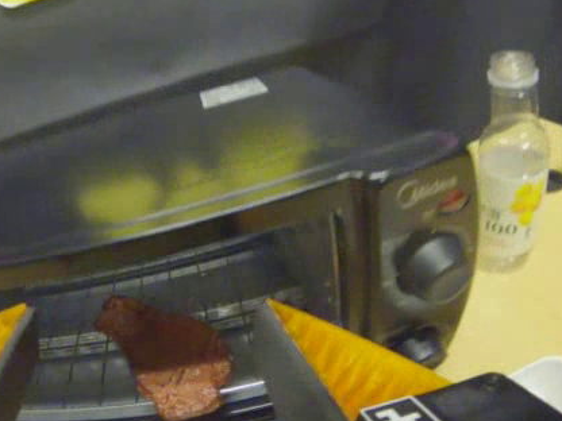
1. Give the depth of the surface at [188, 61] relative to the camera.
19.1 in
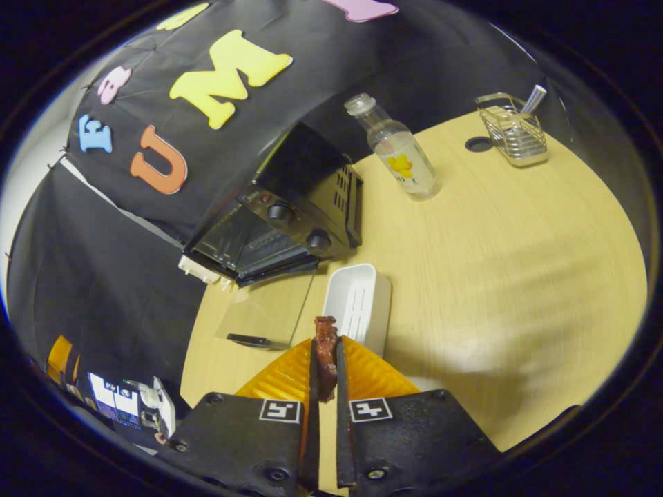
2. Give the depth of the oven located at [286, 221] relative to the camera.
9.9 in
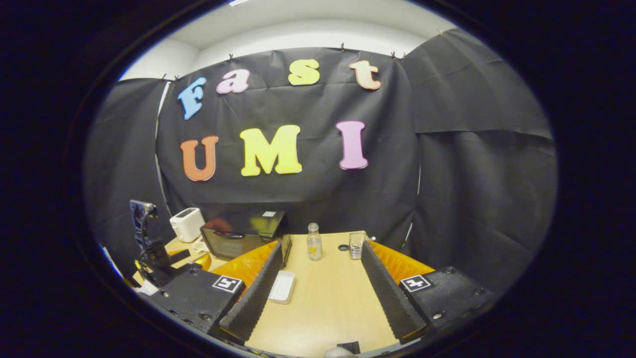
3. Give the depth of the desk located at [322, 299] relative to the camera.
14.8 in
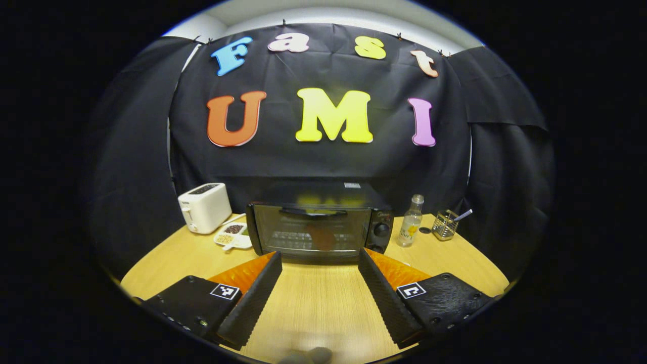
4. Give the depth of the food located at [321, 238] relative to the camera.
13.2 in
